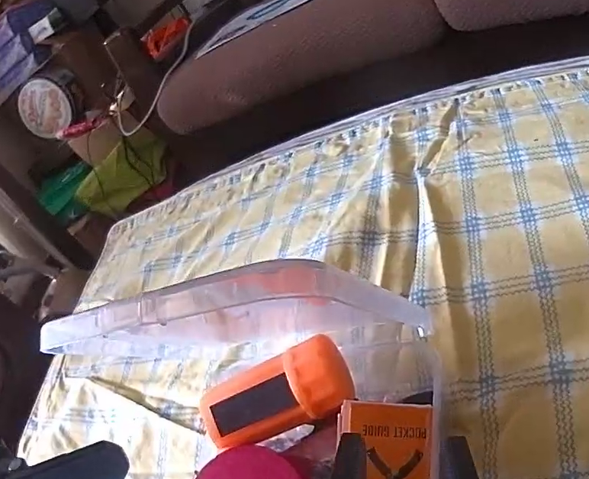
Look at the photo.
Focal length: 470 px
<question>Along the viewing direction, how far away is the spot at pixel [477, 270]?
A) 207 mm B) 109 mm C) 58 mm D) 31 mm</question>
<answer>A</answer>
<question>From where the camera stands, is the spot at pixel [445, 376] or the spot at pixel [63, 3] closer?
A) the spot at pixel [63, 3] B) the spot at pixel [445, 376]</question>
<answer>B</answer>
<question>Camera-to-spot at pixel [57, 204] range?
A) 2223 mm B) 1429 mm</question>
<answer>B</answer>
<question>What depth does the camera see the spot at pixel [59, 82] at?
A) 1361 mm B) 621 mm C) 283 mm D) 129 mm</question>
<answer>A</answer>
